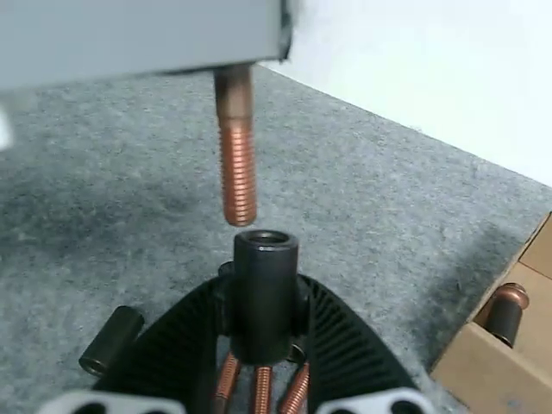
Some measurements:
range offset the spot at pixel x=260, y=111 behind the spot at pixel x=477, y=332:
26.5cm
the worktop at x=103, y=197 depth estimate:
30.1cm
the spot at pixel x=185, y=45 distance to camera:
6.3cm
